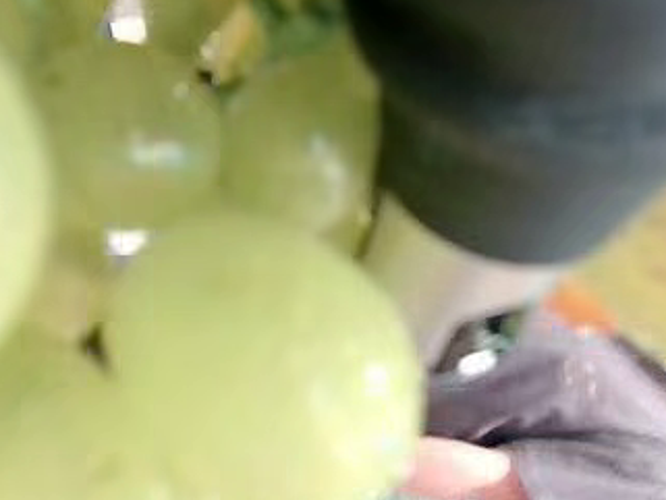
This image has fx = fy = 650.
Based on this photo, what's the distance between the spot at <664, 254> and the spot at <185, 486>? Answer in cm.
7.4 centimeters

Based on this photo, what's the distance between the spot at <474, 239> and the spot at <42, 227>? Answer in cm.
6.0 centimeters

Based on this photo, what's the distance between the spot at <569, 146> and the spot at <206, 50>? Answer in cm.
5.9 centimeters

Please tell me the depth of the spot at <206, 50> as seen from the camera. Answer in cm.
10.6 centimeters

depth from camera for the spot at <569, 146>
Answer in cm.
7.8 centimeters

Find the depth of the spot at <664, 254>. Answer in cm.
10.2 centimeters

